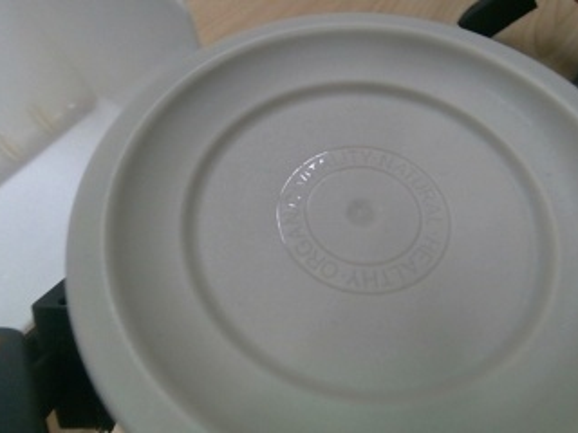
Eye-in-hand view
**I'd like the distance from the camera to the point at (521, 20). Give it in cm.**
Approximately 25.5 centimetres.

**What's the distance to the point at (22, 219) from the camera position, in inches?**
Roughly 8.3 inches.

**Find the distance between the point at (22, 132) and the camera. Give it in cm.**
Approximately 22.7 centimetres.

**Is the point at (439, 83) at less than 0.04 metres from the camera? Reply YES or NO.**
NO

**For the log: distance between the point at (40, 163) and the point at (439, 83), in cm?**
My estimate is 22.6 centimetres.

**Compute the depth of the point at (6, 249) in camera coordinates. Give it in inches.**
I'd estimate 8.0 inches.

